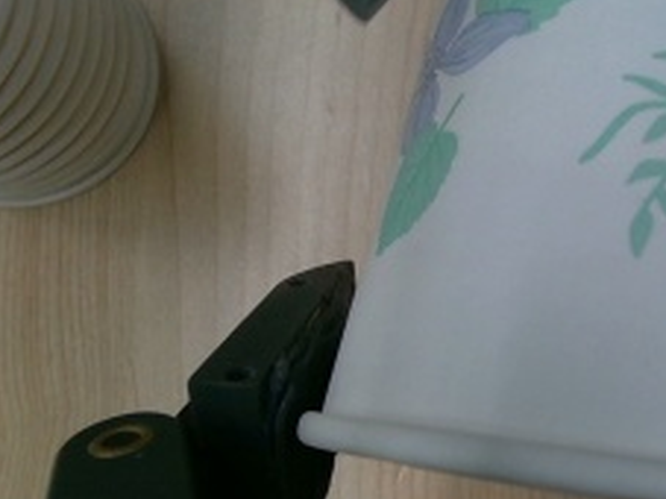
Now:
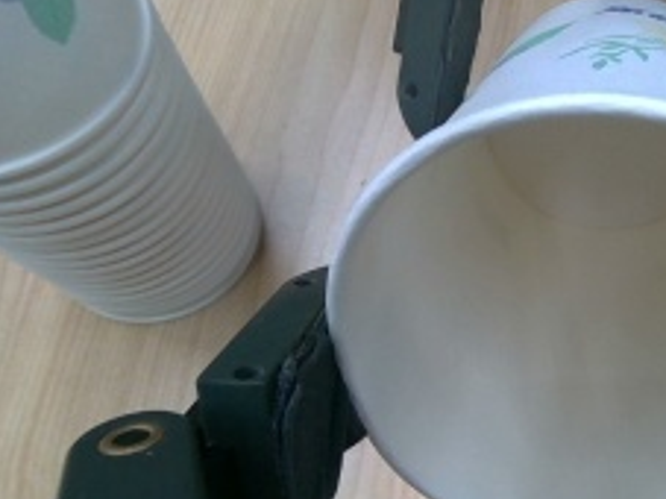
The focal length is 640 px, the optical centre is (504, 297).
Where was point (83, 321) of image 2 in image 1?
out of view
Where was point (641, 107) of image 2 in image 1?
moved
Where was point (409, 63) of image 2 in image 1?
moved
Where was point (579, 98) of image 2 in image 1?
moved
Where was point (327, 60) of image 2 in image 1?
out of view
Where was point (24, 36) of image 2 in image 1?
out of view
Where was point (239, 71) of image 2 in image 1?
out of view
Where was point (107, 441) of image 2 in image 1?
on the gripper
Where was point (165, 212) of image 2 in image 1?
out of view
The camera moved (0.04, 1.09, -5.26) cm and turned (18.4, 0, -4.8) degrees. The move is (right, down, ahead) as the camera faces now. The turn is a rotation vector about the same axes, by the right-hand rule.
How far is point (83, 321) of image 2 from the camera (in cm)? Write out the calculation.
Same point in image 1: out of view, so can't triangulate
Depth by eye ≈ 22.0 cm
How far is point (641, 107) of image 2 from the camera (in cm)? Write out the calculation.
Same point in image 1: it moved, so can't triangulate
Depth by eye ≈ 5.9 cm
